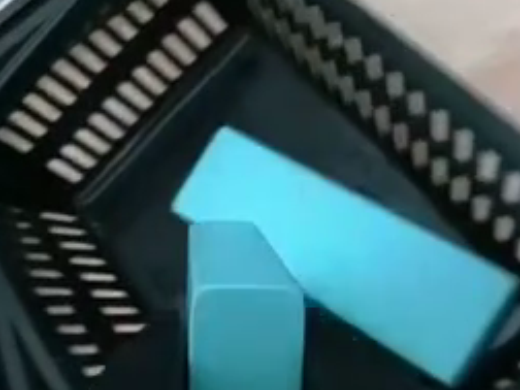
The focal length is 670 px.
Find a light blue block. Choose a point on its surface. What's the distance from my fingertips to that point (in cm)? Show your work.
Where the fingertips would meet: pixel (223, 341), depth ≈ 11.0 cm
Light blue block: pixel (244, 291), depth ≈ 8.6 cm
Forward = object depth − fingertip depth = 8.6 − 11.0 = -2.4 cm
Right of the fingertips ≈ 0.1 cm
Down from the fingertips ≈ -1.0 cm
Straight-line distance = √(forward² + right² + down²) = √((-2.4)² + 0.1² + (-1.0)²) = 2.6 cm
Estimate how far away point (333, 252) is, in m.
0.164
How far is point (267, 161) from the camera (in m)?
0.183
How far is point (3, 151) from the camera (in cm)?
22.4
